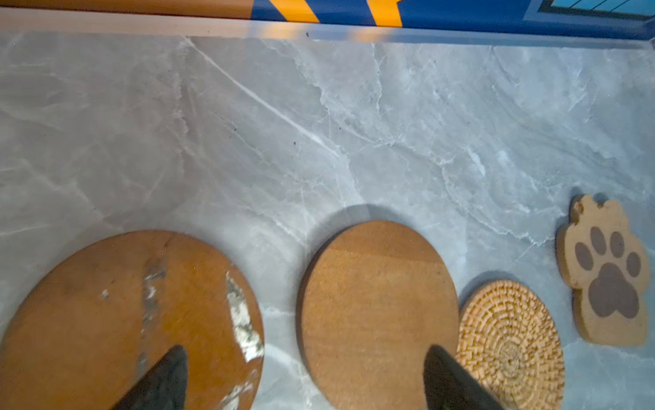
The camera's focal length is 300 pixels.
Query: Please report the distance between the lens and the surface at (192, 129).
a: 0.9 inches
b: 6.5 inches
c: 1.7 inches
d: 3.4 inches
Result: b
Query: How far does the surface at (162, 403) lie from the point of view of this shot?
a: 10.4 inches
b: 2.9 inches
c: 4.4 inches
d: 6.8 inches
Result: b
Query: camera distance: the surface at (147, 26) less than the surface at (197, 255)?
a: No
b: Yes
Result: a
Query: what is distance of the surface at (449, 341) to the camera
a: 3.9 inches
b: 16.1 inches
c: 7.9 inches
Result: c
